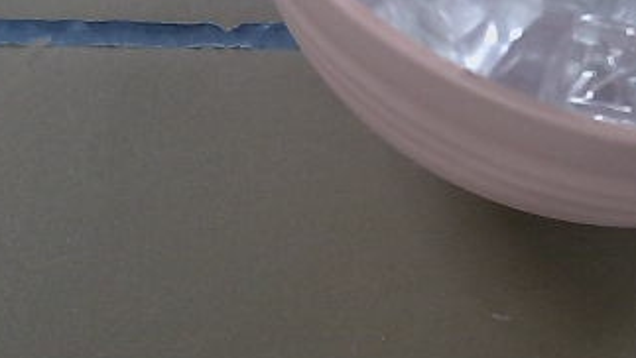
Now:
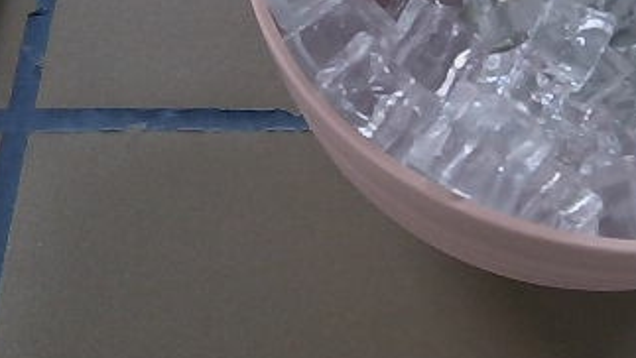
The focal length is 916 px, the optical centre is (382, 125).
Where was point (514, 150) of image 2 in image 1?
moved
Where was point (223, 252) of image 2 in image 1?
[137, 184]
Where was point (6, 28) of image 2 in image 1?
out of view
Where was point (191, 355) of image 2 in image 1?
[96, 301]
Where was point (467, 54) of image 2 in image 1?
moved
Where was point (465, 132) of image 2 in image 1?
moved
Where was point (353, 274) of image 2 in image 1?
[287, 210]
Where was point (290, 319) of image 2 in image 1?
[212, 261]
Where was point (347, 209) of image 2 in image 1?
[283, 137]
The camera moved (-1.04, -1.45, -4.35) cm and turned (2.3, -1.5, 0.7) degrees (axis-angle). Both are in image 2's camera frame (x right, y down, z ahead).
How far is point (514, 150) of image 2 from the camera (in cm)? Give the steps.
In image 1: it moved, so can't triangulate
Estimated depth ≈ 24.2 cm
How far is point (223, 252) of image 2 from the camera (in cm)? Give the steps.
In image 1: (137, 184)
Lens distortion: small
With the camera's turn undone = (137, 184) rotated by (-2.3, 1.5, -0.7) degrees = (163, 223)
Disparity in x = 163 - 223 = -60 px
Pixels from centre = 163 - 382 = -219 px
Depth = (focal length · move right - pixels from centre · move ahead) / disparity = (916 · (-1.04) - (-219) · (-4.35)) / (-60) = (-952.64 - 952.65) / (-60) = -1905.29 / (-60) = 31.8 cm
